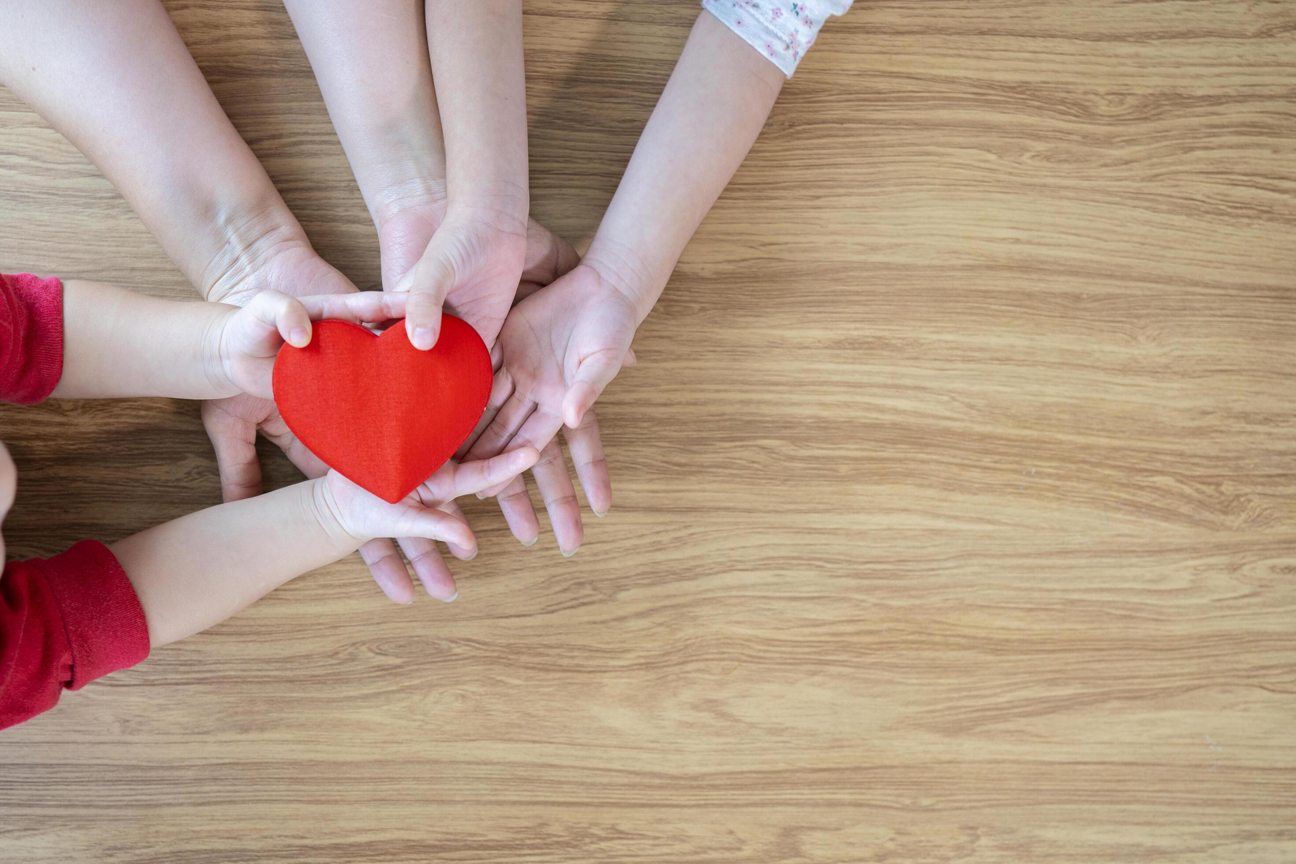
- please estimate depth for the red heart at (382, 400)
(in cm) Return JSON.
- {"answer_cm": 45.1}
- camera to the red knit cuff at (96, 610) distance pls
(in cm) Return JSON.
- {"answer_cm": 50.7}
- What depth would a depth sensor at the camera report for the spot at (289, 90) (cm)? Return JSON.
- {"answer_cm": 57.0}
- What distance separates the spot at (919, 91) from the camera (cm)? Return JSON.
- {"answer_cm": 59.0}
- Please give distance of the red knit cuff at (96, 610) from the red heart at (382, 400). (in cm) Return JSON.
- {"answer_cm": 19.7}
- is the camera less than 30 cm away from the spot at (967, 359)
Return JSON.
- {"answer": false}
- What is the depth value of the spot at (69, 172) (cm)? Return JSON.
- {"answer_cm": 55.8}
